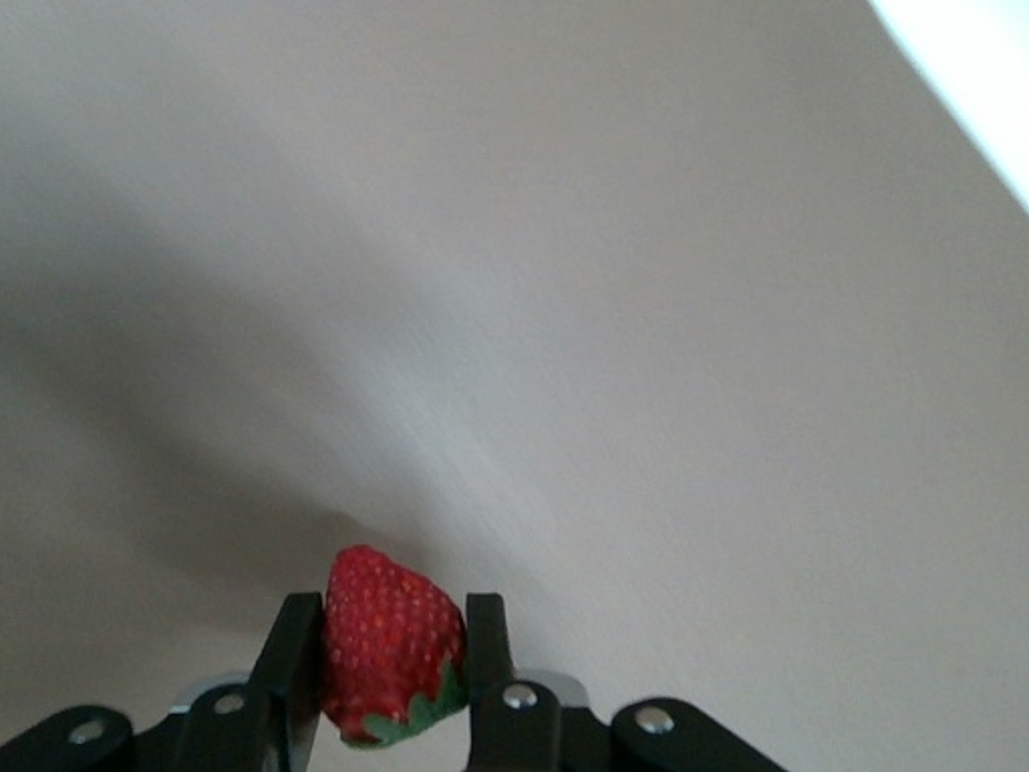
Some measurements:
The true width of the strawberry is 1.0 inches.
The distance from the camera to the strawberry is 5.4 inches.
